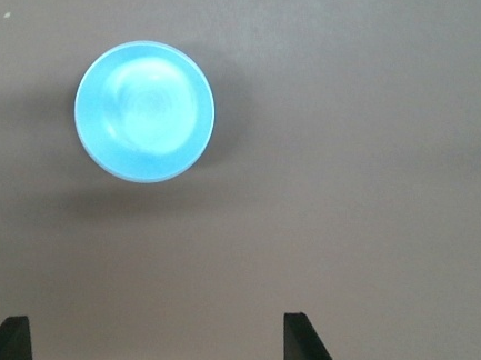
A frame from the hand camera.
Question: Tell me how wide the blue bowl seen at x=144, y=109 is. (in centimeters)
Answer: 12cm.

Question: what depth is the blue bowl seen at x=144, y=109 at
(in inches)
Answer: 16in.

